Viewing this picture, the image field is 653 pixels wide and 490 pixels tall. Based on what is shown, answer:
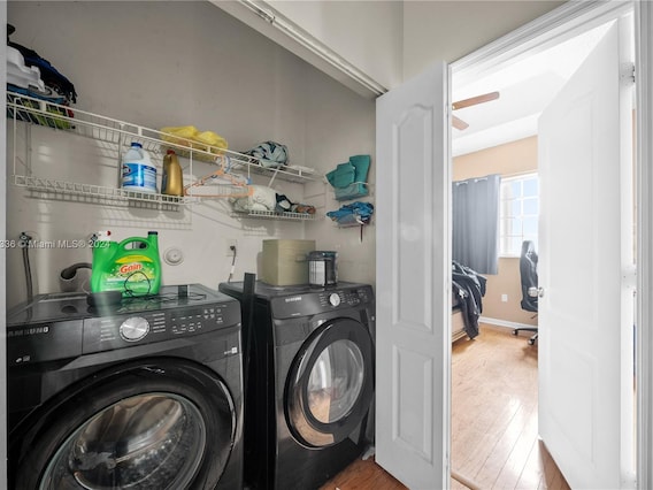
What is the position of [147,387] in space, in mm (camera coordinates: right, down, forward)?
(-531, 423, 823)

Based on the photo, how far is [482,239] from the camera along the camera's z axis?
4.35 m

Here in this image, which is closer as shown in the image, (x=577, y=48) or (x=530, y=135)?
(x=577, y=48)

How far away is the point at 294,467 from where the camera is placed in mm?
1212

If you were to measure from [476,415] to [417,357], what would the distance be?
1.13 metres

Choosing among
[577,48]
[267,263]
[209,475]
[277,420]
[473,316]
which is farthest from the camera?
[473,316]

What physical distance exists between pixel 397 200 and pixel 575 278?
92cm

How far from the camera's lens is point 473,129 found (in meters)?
3.61

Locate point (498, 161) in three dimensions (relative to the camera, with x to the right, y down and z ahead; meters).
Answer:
(2.71, -1.31, 4.24)

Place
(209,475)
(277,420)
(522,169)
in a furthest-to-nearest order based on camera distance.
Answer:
(522,169)
(277,420)
(209,475)

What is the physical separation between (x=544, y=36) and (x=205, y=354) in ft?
5.76

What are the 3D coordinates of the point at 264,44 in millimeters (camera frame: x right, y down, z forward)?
(-435, -1430, 1954)

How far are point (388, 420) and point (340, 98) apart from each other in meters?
1.99

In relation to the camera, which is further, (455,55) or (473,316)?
(473,316)

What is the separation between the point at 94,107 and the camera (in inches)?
51.1

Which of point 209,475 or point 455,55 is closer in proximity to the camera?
point 209,475

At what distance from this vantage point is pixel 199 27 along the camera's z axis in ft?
5.42

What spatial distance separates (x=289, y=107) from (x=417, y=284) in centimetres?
164

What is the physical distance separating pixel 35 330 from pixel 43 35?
1.30 meters

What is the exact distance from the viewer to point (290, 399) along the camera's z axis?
3.83ft

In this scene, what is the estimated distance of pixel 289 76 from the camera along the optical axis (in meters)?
2.09

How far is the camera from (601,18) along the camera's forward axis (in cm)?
97

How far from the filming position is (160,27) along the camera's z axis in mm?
1509
